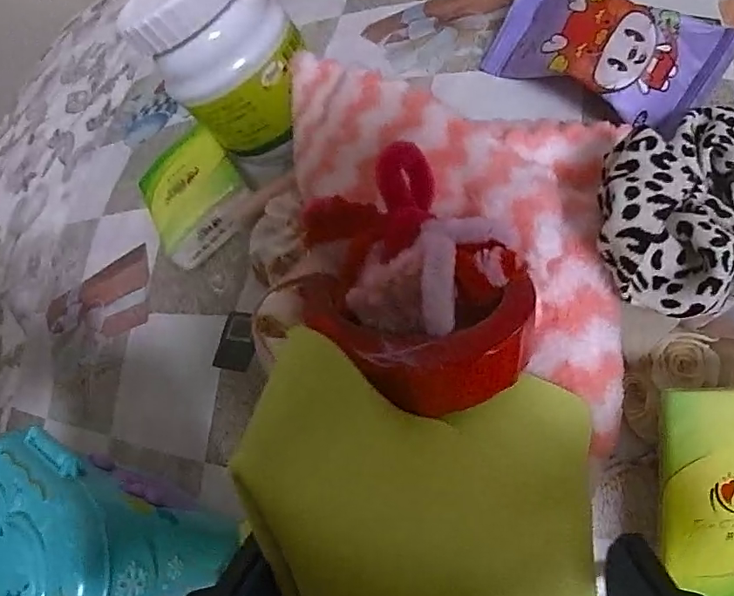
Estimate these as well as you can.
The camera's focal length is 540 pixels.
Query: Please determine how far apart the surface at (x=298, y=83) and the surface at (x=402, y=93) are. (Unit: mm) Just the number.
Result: 51
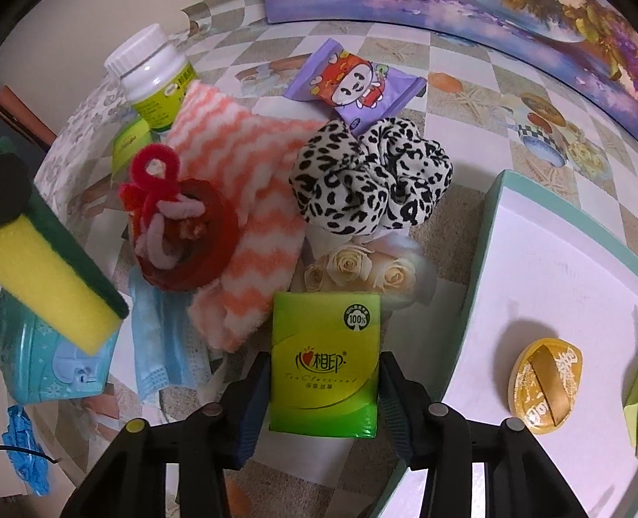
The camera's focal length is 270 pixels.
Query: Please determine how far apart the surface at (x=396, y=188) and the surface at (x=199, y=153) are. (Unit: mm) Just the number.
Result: 103
